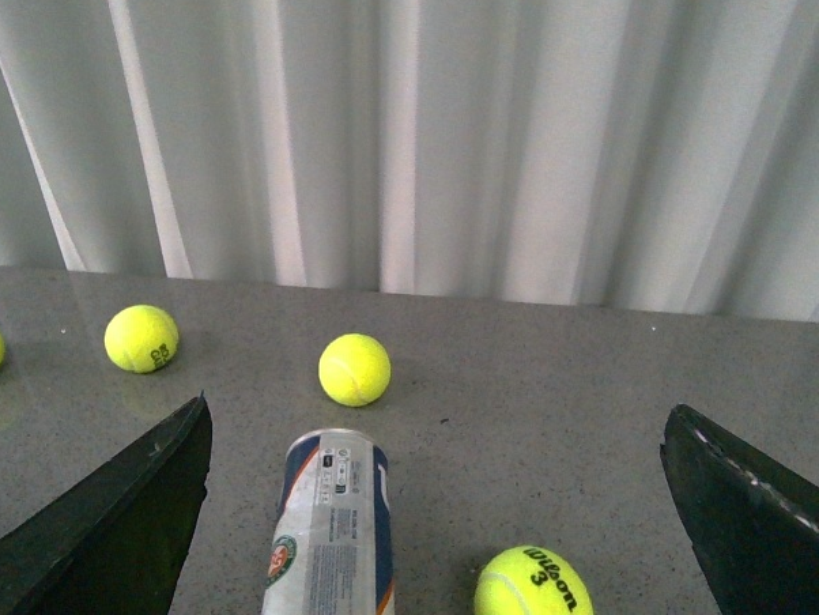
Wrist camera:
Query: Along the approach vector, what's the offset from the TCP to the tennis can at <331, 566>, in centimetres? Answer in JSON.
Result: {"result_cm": 10.9}
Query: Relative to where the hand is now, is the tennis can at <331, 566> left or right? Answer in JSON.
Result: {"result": "left"}
